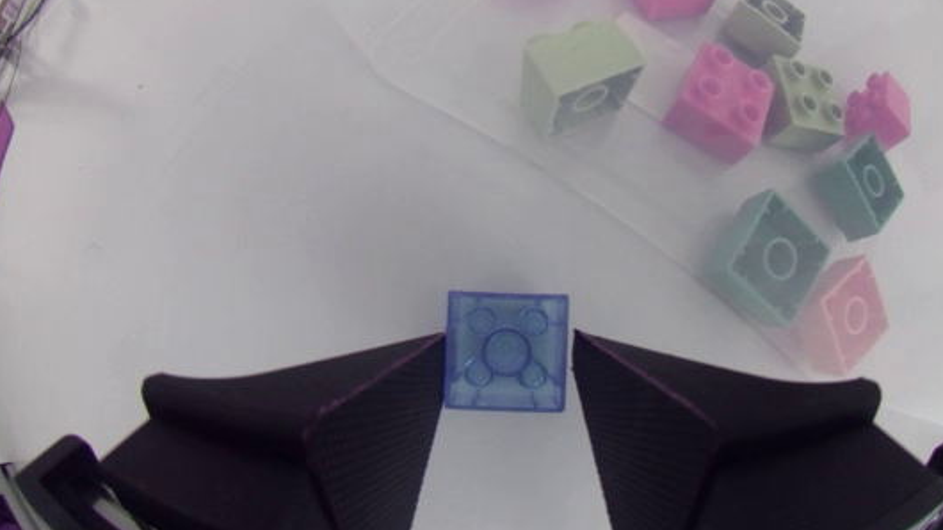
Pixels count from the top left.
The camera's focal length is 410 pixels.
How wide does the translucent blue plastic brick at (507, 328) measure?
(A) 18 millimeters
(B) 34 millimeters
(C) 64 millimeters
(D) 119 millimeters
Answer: (B)
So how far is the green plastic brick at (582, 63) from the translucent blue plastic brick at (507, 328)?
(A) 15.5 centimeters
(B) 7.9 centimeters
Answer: (B)
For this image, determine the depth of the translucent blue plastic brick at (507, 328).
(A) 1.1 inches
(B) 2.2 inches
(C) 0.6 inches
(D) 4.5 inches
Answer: (D)
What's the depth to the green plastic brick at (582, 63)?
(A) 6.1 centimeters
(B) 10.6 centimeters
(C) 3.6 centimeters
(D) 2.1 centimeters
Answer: (B)
